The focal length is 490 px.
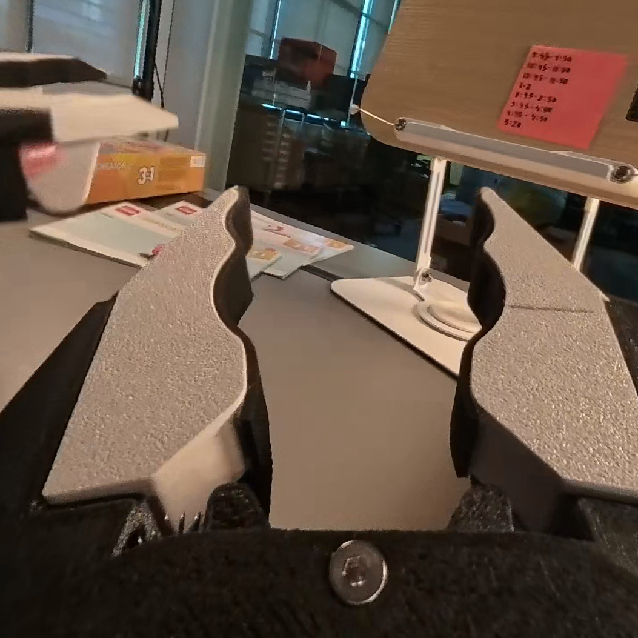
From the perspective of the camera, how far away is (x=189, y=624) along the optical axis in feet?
0.177

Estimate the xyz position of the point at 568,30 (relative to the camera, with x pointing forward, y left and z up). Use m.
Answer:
(0.344, -0.204, 0.236)

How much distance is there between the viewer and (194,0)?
3184mm

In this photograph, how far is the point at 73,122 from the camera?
22.3 centimetres

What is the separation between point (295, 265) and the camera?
51.4cm

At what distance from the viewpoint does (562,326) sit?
0.272ft

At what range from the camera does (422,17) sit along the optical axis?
1.410ft

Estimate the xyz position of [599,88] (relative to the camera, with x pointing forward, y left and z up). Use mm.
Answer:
(328, -215, 177)

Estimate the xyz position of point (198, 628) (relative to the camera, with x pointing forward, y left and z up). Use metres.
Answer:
(0.054, 0.011, -0.028)

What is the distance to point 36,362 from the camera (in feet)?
0.934

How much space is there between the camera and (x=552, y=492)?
2.56 inches

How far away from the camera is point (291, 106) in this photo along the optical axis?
12.482 feet
